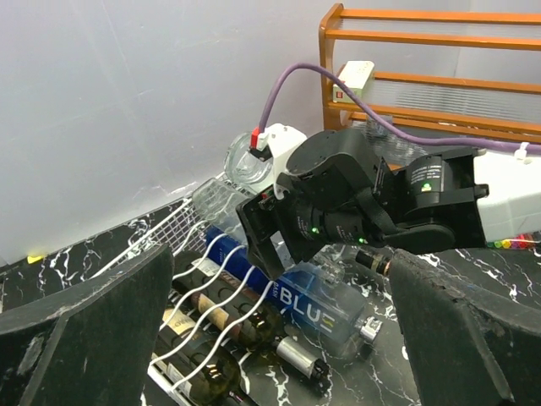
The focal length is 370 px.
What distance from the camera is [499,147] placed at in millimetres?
288

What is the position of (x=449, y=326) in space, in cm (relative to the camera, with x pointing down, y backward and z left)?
(3.2, -9.2, -4.6)

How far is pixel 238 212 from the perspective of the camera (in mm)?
402

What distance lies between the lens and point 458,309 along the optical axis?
0.284 feet

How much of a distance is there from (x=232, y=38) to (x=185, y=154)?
0.819ft

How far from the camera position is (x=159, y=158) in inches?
29.90

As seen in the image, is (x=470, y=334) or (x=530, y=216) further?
(x=530, y=216)

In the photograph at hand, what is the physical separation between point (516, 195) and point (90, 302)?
28.0 centimetres

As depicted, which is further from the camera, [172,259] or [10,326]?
[172,259]

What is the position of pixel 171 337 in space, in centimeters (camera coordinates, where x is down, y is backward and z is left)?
(18.1, -49.6, 13.4)

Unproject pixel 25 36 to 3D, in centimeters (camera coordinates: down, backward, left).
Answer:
(-24.4, -54.8, 36.0)

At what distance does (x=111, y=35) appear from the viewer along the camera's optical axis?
59.3cm

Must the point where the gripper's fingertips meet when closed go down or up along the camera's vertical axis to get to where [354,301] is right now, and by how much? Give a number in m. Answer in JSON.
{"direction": "down", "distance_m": 0.118}

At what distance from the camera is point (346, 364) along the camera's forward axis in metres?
0.514

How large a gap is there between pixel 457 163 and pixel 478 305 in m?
0.254

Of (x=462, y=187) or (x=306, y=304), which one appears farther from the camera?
(x=306, y=304)

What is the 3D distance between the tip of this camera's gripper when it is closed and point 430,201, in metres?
0.185

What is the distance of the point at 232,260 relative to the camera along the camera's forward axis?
58.5 cm

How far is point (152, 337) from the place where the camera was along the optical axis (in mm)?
128

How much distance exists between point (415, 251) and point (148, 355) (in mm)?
248

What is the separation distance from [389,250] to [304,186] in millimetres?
370

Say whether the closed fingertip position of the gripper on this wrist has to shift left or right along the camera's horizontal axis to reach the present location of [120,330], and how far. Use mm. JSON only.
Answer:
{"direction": "left", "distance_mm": 46}

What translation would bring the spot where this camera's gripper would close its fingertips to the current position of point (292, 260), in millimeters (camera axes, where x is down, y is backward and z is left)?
(48, -281, -23)

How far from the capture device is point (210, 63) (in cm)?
68.7

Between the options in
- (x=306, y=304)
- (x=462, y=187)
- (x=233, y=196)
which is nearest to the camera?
(x=462, y=187)

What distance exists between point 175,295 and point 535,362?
55.7cm

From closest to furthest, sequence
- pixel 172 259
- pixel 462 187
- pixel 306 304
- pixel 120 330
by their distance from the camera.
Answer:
pixel 120 330 → pixel 172 259 → pixel 462 187 → pixel 306 304
